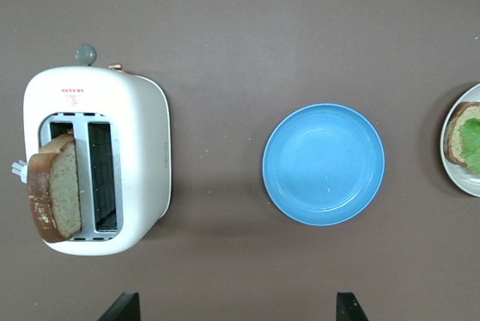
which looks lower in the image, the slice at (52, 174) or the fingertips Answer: The fingertips
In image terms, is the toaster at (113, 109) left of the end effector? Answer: Yep
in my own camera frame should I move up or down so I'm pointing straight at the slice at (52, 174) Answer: up
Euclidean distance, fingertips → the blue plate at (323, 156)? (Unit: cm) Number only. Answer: 41.1
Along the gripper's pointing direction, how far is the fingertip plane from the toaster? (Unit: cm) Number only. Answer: 21.5
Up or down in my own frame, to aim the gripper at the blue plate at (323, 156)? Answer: up
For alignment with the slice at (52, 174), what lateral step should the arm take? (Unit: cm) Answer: 19.6 to the left
